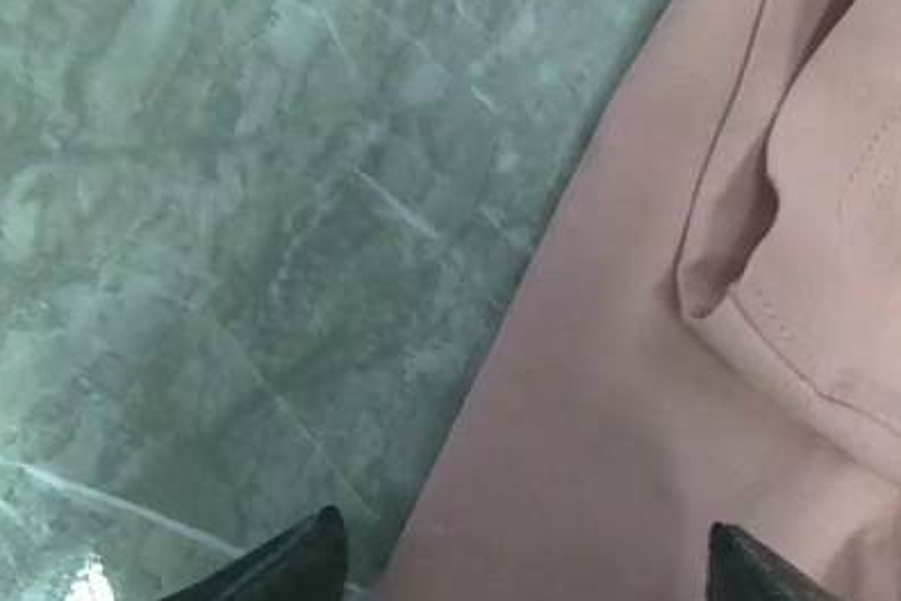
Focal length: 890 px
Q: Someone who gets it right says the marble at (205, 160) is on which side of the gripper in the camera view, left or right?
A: Left.
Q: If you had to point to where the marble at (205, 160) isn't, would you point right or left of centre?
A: Right.
